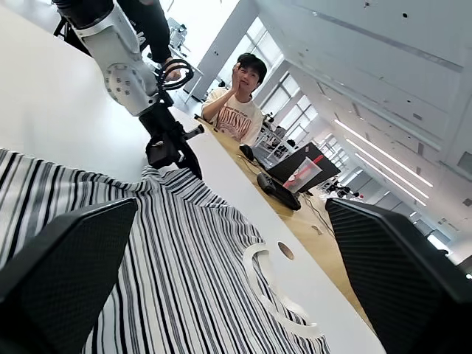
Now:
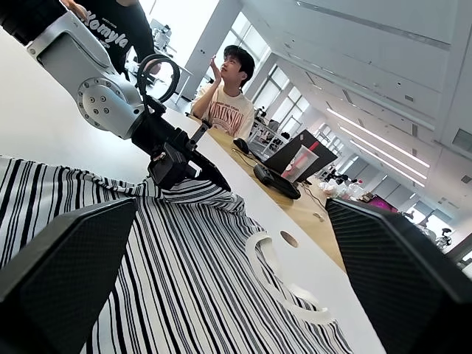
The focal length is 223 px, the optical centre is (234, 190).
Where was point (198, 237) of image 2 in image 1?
[198, 243]
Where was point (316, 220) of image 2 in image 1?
[314, 233]
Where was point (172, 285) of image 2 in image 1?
[172, 289]
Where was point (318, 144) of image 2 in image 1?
[323, 158]
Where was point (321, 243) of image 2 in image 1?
[317, 257]
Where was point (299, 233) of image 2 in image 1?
[296, 245]
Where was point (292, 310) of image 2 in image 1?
[282, 323]
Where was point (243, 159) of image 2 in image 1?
[247, 166]
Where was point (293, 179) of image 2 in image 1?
[295, 190]
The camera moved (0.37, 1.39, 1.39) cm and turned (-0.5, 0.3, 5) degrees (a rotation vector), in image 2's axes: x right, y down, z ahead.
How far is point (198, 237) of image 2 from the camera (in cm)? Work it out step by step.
Match in image 1: (198, 243)
Lens distortion: small
Corrected for the turn = (198, 243) rotated by (0.5, -0.3, -5) degrees = (202, 244)
Shift in y = 244 - 237 = 7 px, too small to triangulate
Depth ≈ 29.8 cm
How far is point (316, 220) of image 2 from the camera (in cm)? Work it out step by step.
Match in image 1: (314, 233)
Lens distortion: small
Corrected for the turn = (314, 233) rotated by (0.5, -0.3, -5) degrees = (316, 224)
Shift in y = 224 - 220 = 4 px, too small to triangulate
Depth ≈ 74.4 cm
